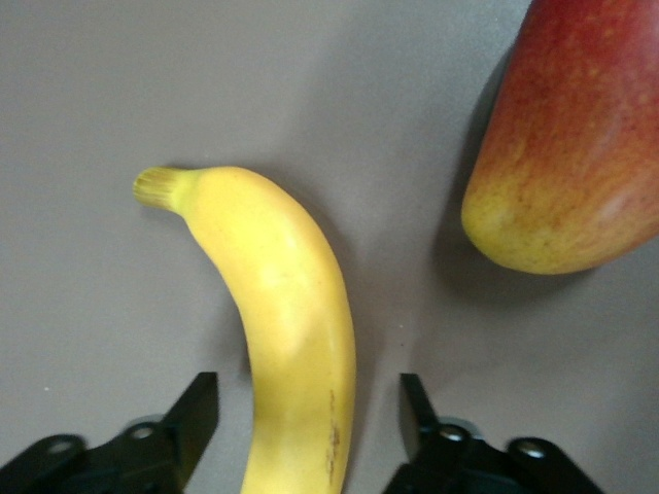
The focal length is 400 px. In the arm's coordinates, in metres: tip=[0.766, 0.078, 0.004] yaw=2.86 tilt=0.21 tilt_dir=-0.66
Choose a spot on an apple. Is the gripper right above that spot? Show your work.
Apple: at (561, 200)
Going straight down, the gripper lands at: (307, 402)
Gap right in the image: about 0.081 m
Gap up in the image: about 0.075 m
Image right, in the arm's axes = (cos(yaw), sin(yaw)) = (cos(2.86), sin(2.86)) = (-0.961, 0.278)
Image up, in the arm's axes = (-sin(yaw), cos(yaw)) = (-0.278, -0.961)
Move = gap right * image right + gap up * image up = 0.081 * (-0.961, 0.278) + 0.075 * (-0.278, -0.961) = (-0.099, -0.050) m
Target = tip + move = (0.766, 0.078) + (-0.099, -0.050) = (0.667, 0.028) m
Length of the move = sqrt((-0.099)^2 + (-0.050)^2) = 0.111 m
Lined up (within 0.02 m)? 0.111 >= 0.02, so no
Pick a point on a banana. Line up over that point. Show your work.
Banana: at (269, 249)
Going straight down, the gripper lands at: (307, 402)
Gap right in the image: about -0.004 m
Gap up in the image: about 0.063 m
Image right, in the arm's axes = (cos(yaw), sin(yaw)) = (cos(2.86), sin(2.86)) = (-0.961, 0.278)
Image up, in the arm's axes = (-sin(yaw), cos(yaw)) = (-0.278, -0.961)
Move = gap right * image right + gap up * image up = -0.004 * (-0.961, 0.278) + 0.063 * (-0.278, -0.961) = (-0.014, -0.062) m
Target = tip + move = (0.766, 0.078) + (-0.014, -0.062) = (0.752, 0.016) m
Length of the move = sqrt((-0.014)^2 + (-0.062)^2) = 0.064 m
Lined up to begin with (within 0.02 m)? 0.064 >= 0.02, so no
